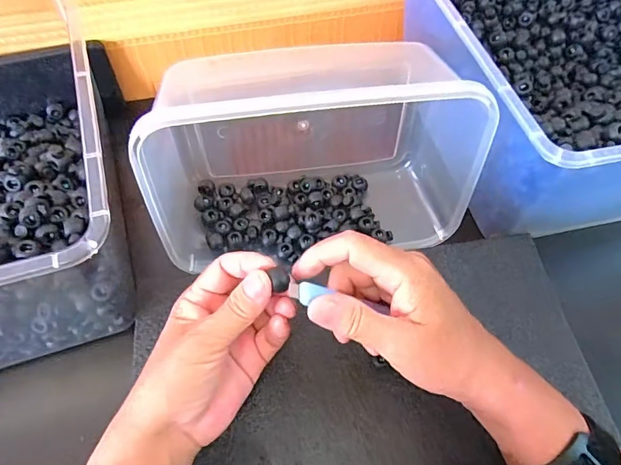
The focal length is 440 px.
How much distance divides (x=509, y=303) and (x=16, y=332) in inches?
14.50

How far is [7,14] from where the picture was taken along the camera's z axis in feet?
1.272

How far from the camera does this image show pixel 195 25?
44.6cm

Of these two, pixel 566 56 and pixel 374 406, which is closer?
pixel 374 406

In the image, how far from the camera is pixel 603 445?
0.243m

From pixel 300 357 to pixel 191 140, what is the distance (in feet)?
0.663

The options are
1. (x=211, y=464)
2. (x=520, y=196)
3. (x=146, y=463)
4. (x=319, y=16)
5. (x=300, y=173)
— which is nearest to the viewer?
(x=146, y=463)

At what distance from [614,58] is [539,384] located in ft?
1.125

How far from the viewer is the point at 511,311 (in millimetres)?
361

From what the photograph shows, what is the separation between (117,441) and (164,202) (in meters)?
0.161

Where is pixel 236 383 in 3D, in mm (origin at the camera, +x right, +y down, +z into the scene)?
(-48, 98, 286)

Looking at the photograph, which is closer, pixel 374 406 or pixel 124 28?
pixel 374 406

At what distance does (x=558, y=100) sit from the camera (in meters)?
0.377

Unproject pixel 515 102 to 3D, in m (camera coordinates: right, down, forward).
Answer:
(0.136, -0.087, 0.295)

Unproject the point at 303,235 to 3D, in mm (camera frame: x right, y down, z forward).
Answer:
(-6, 3, 387)

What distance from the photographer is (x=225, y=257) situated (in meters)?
0.292

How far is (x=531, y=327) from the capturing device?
35.1cm

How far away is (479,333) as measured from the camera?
259 millimetres

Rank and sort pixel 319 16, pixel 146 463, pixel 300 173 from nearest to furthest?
1. pixel 146 463
2. pixel 300 173
3. pixel 319 16

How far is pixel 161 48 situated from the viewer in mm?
458

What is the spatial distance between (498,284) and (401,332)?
6.46 inches

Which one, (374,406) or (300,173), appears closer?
(374,406)

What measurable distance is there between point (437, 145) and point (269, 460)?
0.287 meters
